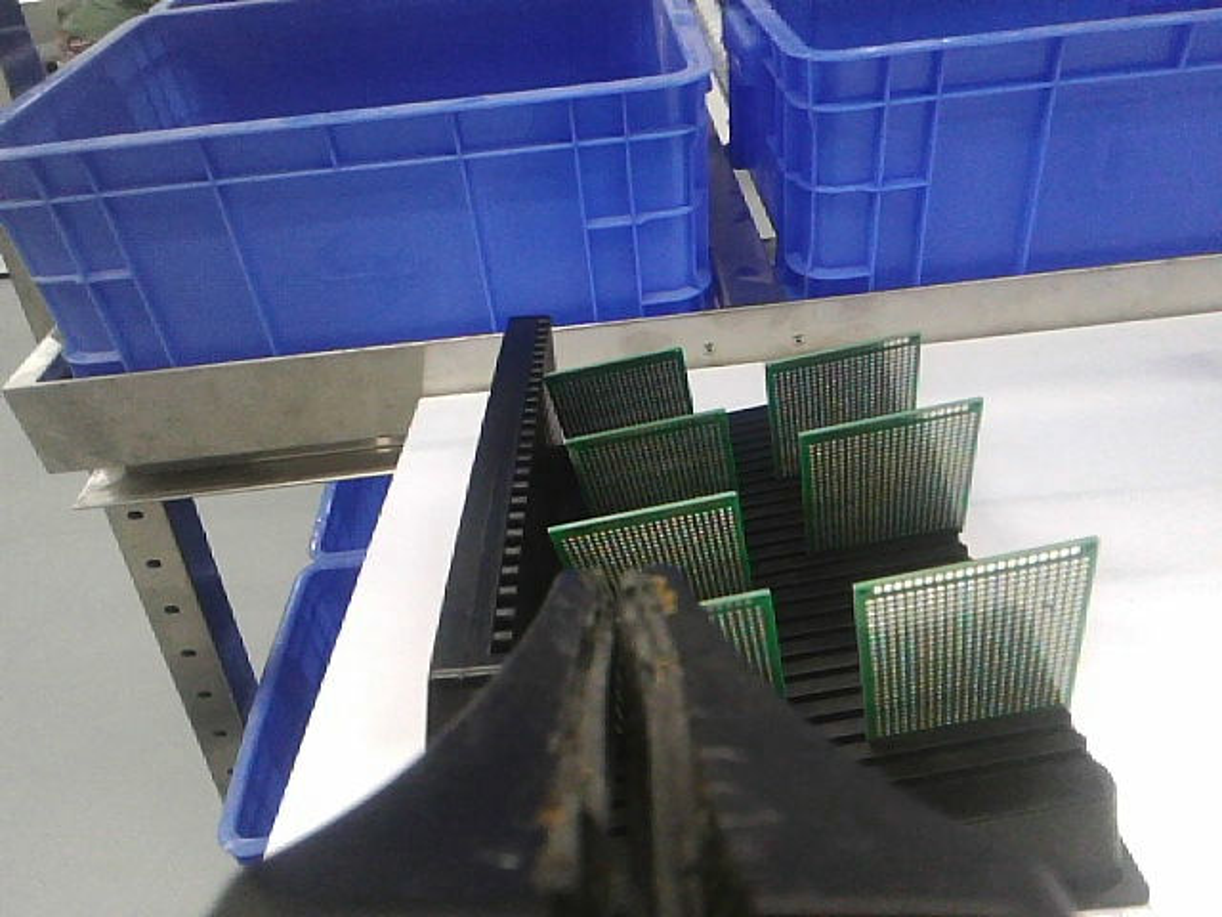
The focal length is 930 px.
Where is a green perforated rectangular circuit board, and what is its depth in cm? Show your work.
Pixel: (821, 390)
Opposite edges: (769, 421), (915, 391)
Size in pixels = √((915 - 769)² + (421 - 391)²) = 149 px
Physical size ≈ 6.1 cm
Depth = focal length · physical size / size in pixels = 930 · 6.1 / 149 = 38.1 cm
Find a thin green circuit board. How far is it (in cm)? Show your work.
Pixel: (969, 640)
Opposite edges: (862, 660), (1083, 621)
Size in pixels = √((1083 - 862)² + (660 - 621)²) = 224 px
Physical size ≈ 6.1 cm
Depth = focal length · physical size / size in pixels = 930 · 6.1 / 224 = 25.3 cm
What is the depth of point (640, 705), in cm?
10.0
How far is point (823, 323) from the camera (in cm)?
58.9
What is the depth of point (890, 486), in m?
0.348
